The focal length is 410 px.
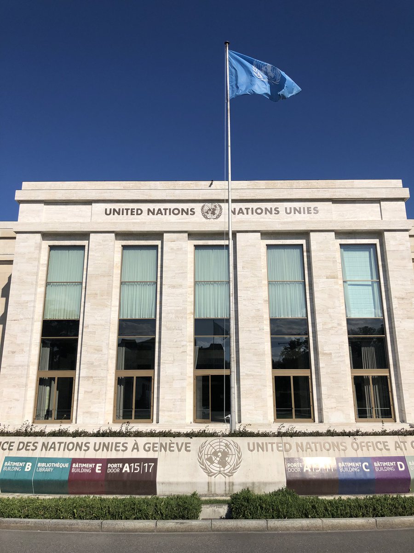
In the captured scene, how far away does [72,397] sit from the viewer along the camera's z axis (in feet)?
72.0

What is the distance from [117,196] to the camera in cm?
2452

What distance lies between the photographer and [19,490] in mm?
13914

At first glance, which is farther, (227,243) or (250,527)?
(227,243)

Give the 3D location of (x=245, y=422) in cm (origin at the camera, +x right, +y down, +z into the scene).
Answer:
(198, 743, 2094)

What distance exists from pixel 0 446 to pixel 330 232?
19.3 m

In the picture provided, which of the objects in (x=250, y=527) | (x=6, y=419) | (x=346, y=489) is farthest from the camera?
(x=6, y=419)

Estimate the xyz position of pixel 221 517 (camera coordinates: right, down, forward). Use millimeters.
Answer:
(377, 6472, 11055)

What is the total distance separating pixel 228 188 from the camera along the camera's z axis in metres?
19.6

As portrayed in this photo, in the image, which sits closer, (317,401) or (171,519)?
(171,519)

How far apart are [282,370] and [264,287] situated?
4658mm

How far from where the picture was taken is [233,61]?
19328 mm

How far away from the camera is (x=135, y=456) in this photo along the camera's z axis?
14.3 metres

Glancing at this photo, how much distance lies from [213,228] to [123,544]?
1706 cm

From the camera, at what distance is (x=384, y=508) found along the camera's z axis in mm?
10672

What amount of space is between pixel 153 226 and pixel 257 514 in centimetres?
1679

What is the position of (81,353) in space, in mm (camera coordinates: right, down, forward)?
(-6782, 4154, 22172)

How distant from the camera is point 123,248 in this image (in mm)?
24422

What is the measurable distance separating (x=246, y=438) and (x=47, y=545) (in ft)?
24.7

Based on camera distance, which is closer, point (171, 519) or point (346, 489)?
point (171, 519)

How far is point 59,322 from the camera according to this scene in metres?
23.0

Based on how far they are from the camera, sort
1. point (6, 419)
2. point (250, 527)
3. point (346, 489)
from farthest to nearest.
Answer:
point (6, 419) → point (346, 489) → point (250, 527)

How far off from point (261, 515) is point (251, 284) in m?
13.8
